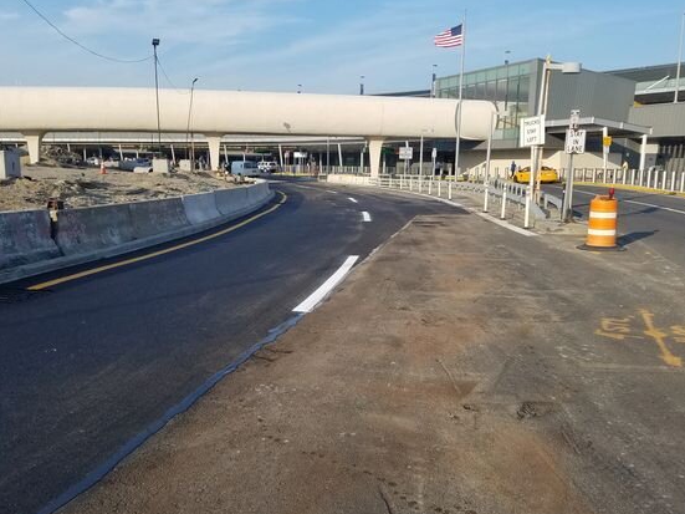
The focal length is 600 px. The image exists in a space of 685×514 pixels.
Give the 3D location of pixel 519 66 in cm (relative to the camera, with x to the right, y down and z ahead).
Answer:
(1736, -1870, 5865)

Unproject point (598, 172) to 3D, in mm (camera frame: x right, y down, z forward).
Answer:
(23358, -7712, 54459)

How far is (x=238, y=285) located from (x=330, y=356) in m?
3.67

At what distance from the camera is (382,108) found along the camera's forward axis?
6038 centimetres

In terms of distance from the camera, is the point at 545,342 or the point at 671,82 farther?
the point at 671,82

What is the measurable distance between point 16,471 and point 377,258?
29.0 ft

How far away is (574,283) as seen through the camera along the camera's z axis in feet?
31.1

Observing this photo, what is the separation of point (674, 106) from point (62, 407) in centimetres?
5708

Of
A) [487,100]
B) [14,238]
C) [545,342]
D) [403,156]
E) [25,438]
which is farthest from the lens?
[487,100]

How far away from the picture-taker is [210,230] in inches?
681

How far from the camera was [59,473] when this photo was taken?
3545 millimetres

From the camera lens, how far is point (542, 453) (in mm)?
3820

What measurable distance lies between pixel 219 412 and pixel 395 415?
128 centimetres

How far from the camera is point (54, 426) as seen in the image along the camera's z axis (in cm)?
416

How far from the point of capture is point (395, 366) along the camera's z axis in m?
5.43

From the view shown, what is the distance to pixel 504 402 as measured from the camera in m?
4.63

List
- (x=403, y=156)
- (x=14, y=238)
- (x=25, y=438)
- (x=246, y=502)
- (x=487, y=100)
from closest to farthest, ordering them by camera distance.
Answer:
(x=246, y=502), (x=25, y=438), (x=14, y=238), (x=403, y=156), (x=487, y=100)

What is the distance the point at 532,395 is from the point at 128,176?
1370 inches

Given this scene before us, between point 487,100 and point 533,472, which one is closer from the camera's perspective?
point 533,472

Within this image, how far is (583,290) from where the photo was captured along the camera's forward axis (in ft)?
29.2

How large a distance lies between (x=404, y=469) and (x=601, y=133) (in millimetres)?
58416

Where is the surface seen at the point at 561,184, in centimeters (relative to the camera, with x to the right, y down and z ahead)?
(1736, -572, 4744)

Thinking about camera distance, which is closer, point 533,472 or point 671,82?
point 533,472
